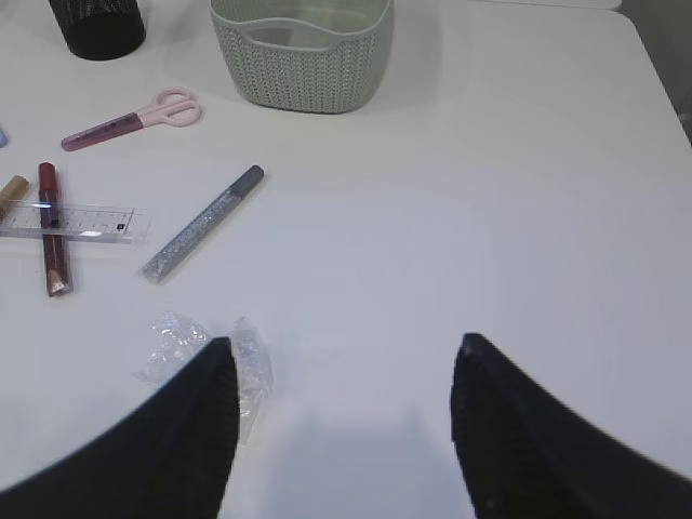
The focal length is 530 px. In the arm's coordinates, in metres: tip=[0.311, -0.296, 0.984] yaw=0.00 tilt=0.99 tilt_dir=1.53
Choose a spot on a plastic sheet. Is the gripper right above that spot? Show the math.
Plastic sheet: pixel (254, 368)
Spot straight below the gripper: (317, 488)
Error right in the picture ≈ -0.042 m
Error up in the picture ≈ 0.072 m
Picture right, in the arm's axes = (cos(yaw), sin(yaw)) = (cos(0.00), sin(0.00)) = (1.000, 0.000)
Picture up, in the arm's axes = (-sin(yaw), cos(yaw)) = (0.000, 1.000)
Move = error right × picture right + error up × picture up = -0.042 × (1.000, 0.000) + 0.072 × (0.000, 1.000) = (-0.042, 0.072) m
Target = tip + move = (0.311, -0.296) + (-0.042, 0.072) = (0.269, -0.224) m
Distance to move = √((-0.042)² + 0.072²) = 0.083 m
Lined up (within 0.02 m)? 0.083 ≥ 0.02, so no
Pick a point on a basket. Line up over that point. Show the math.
Basket: pixel (301, 48)
Spot straight below the gripper: (317, 488)
Error right in the picture ≈ -0.017 m
Error up in the picture ≈ 0.321 m
Picture right, in the arm's axes = (cos(yaw), sin(yaw)) = (cos(0.00), sin(0.00)) = (1.000, 0.000)
Picture up, in the arm's axes = (-sin(yaw), cos(yaw)) = (0.000, 1.000)
Move = error right × picture right + error up × picture up = -0.017 × (1.000, 0.000) + 0.321 × (0.000, 1.000) = (-0.017, 0.321) m
Target = tip + move = (0.311, -0.296) + (-0.017, 0.321) = (0.294, 0.025) m
Distance to move = √((-0.017)² + 0.321²) = 0.321 m
Lined up already (within 0.02 m)? 0.321 ≥ 0.02, so no
